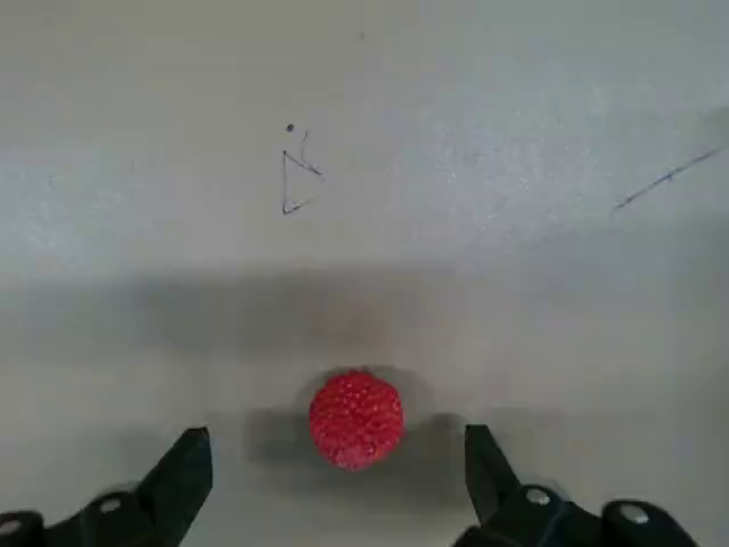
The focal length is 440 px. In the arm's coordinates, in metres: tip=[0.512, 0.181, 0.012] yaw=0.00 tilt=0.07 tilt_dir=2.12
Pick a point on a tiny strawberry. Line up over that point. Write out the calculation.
Tiny strawberry: pixel (357, 417)
Going straight down, the gripper lands at: (341, 429)
Gap right in the image ≈ 0.006 m
Gap up in the image ≈ 0.009 m
Image right, in the arm's axes = (cos(yaw), sin(yaw)) = (cos(0.00), sin(0.00)) = (1.000, 0.000)
Image up, in the arm's axes = (-sin(yaw), cos(yaw)) = (0.000, 1.000)
Move = gap right · image right + gap up · image up = 0.006 · (1.000, 0.000) + 0.009 · (0.000, 1.000) = (0.006, 0.009) m
Target = tip + move = (0.512, 0.181) + (0.006, 0.009) = (0.518, 0.190) m
Length of the move = √(0.006² + 0.009²) = 0.011 m
Lined up before moving (within 0.02 m)? 0.011 < 0.02, so yes
